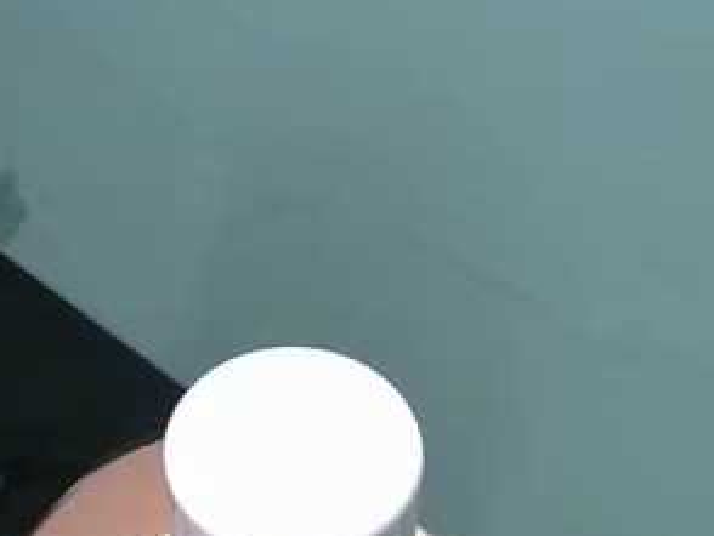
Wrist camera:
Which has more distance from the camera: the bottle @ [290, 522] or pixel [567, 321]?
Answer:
I'd go with pixel [567, 321].
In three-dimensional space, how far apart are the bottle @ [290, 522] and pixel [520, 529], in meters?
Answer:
Straight line: 0.43 m.
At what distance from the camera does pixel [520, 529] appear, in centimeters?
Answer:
52 cm from the camera.
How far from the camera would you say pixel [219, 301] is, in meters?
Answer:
About 0.65 m.
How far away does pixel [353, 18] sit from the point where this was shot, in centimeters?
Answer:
53 cm, roughly.
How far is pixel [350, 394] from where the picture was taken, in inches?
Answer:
5 in or so.
